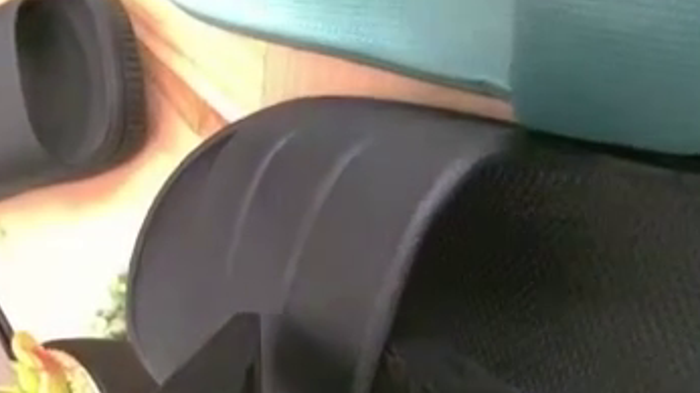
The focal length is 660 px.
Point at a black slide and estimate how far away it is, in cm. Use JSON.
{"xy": [35, 116], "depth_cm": 31.5}
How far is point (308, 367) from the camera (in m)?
0.100
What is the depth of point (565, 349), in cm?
10.7
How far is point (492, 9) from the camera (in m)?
0.118
